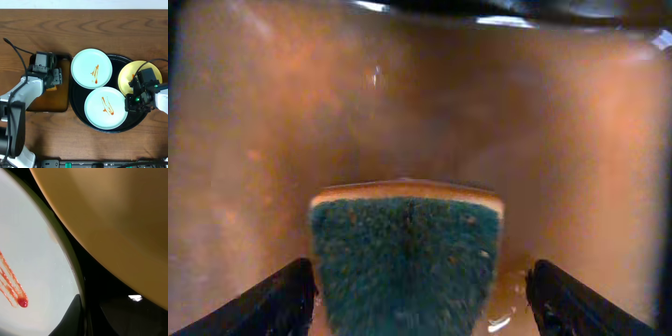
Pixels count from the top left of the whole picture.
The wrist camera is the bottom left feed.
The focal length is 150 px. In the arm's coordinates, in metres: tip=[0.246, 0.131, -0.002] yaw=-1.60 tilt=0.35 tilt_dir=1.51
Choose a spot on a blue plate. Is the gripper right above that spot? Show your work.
Blue plate: at (28, 237)
Where the gripper would land: (87, 298)
Gap right in the image ≈ -0.042 m
Gap up in the image ≈ 0.038 m
Image right, in the arm's axes = (cos(yaw), sin(yaw)) = (cos(-1.60), sin(-1.60)) = (-0.029, -1.000)
Image up, in the arm's axes = (-sin(yaw), cos(yaw)) = (1.000, -0.029)
Move = gap right * image right + gap up * image up = -0.042 * (-0.029, -1.000) + 0.038 * (1.000, -0.029) = (0.039, 0.041) m
New position = tip + move = (0.246, 0.131) + (0.039, 0.041) = (0.285, 0.172) m
Distance to move = sqrt(0.039^2 + 0.041^2) = 0.057 m
Lined up (within 0.02 m)? 0.057 >= 0.02, so no
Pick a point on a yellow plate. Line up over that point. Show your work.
Yellow plate: at (159, 228)
Where the gripper would land: (87, 298)
Gap right in the image ≈ 0.034 m
Gap up in the image ≈ 0.052 m
Image right, in the arm's axes = (cos(yaw), sin(yaw)) = (cos(-1.60), sin(-1.60)) = (-0.029, -1.000)
Image up, in the arm's axes = (-sin(yaw), cos(yaw)) = (1.000, -0.029)
Move = gap right * image right + gap up * image up = 0.034 * (-0.029, -1.000) + 0.052 * (1.000, -0.029) = (0.051, -0.036) m
New position = tip + move = (0.246, 0.131) + (0.051, -0.036) = (0.297, 0.095) m
Distance to move = sqrt(0.051^2 + (-0.036)^2) = 0.062 m
Lined up before moving (within 0.02 m)? 0.062 >= 0.02, so no
